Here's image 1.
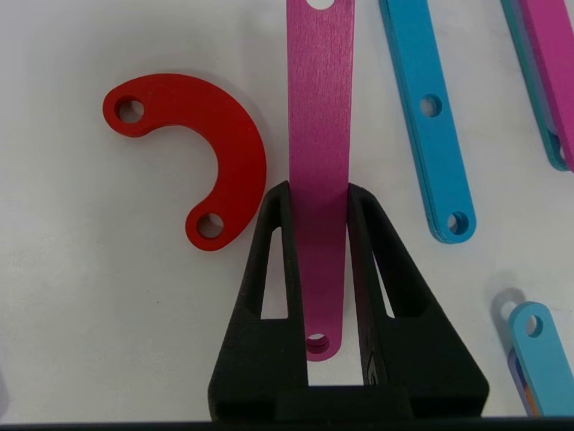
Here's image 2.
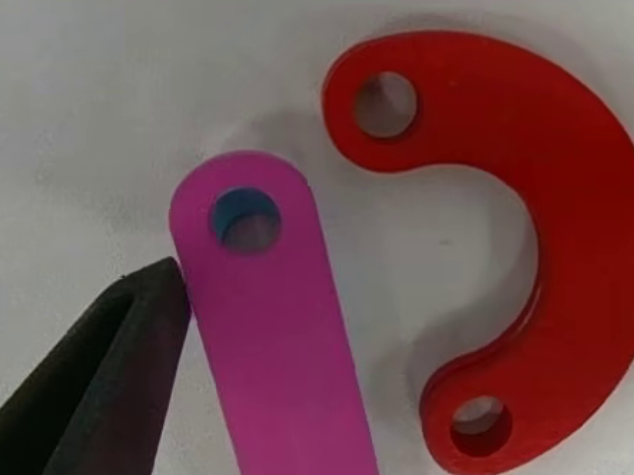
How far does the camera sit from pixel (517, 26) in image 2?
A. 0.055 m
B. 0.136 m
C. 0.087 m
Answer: B
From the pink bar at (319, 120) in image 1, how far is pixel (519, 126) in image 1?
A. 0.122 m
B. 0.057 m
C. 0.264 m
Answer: A
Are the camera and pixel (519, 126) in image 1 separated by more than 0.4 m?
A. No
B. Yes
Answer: A
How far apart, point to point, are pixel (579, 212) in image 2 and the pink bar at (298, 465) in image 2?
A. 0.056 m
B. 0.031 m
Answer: A
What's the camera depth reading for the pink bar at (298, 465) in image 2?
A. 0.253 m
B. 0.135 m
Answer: B
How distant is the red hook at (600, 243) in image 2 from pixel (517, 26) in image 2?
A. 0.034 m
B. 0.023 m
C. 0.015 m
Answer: A
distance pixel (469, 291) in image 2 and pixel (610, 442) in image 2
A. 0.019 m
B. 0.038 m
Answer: B
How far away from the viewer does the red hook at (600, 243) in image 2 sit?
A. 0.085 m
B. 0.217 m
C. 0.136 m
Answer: C
